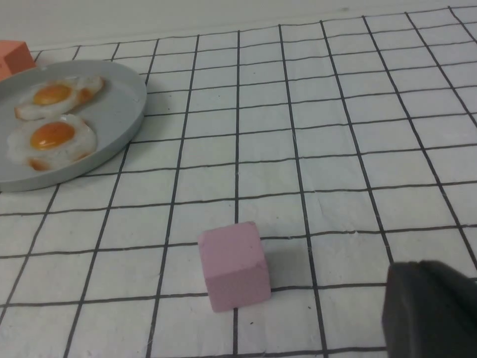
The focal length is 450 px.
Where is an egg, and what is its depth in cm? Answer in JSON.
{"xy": [50, 142], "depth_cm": 39.0}
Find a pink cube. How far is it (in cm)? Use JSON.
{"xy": [231, 251], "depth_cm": 24.7}
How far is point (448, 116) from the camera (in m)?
0.371
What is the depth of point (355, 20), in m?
0.518
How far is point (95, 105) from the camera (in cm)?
44.3
